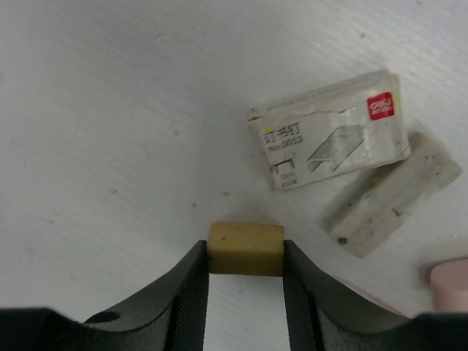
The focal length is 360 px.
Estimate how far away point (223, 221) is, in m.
0.155
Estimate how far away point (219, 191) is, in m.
0.154
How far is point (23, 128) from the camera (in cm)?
14.7
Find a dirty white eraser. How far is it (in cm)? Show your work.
Pixel: (336, 129)
Endpoints: (262, 153), (401, 111)
Apparent size = sqrt((401 - 262)^2 + (153 - 111)^2) = 145 px
True size ≈ 4.9 cm
Distance from the camera = focal length * true size / apparent size = 360 * 4.9 / 145 = 12.2 cm
